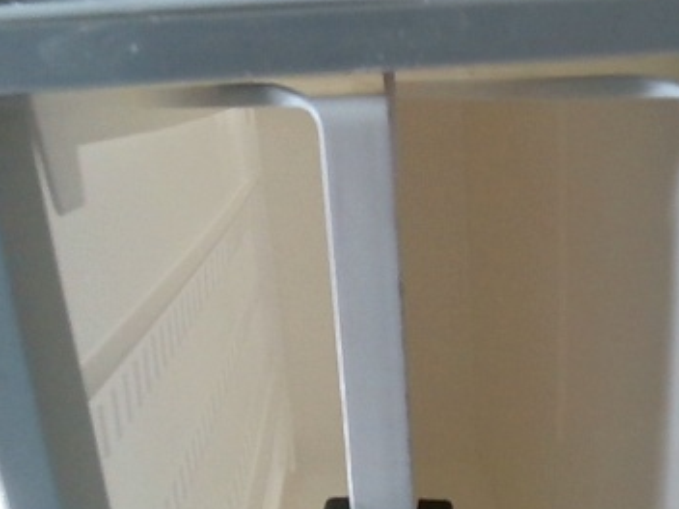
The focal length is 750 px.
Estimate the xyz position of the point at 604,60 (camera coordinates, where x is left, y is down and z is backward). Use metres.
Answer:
(-0.045, -0.033, -0.125)

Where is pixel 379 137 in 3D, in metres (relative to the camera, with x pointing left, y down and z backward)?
(-0.007, -0.019, -0.127)

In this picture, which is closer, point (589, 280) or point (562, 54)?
point (562, 54)

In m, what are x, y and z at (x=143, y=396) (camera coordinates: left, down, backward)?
(0.052, 0.038, -0.206)

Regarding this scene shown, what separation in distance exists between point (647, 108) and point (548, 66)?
0.134 ft

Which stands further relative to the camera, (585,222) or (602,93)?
(585,222)

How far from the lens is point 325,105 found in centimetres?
12.6

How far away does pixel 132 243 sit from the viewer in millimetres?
205

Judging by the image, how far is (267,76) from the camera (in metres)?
0.12

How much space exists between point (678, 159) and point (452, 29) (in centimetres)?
5.5

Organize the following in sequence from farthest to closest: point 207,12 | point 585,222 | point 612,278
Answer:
point 585,222
point 612,278
point 207,12

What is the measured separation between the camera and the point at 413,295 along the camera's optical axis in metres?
0.40

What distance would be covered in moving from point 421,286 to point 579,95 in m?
0.26

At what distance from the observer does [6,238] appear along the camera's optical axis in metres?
0.13

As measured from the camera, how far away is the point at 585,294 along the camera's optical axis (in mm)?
212

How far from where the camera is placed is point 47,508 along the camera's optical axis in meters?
0.14

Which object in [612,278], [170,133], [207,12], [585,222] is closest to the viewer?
[207,12]

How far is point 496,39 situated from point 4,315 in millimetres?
95

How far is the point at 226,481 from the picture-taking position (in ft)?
0.98

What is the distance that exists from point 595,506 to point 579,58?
14.5 cm

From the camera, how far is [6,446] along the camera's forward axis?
0.14 m

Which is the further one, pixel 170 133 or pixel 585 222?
pixel 170 133

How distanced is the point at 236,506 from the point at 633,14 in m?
0.25
